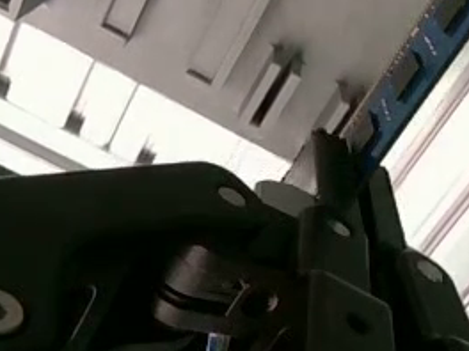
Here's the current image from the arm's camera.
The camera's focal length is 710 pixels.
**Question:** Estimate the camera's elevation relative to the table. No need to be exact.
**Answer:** 13 inches

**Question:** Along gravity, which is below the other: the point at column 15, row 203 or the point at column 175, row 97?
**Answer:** the point at column 175, row 97

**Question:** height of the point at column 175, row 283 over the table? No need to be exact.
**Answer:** 9 inches

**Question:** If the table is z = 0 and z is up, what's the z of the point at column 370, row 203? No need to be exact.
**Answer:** 8 inches

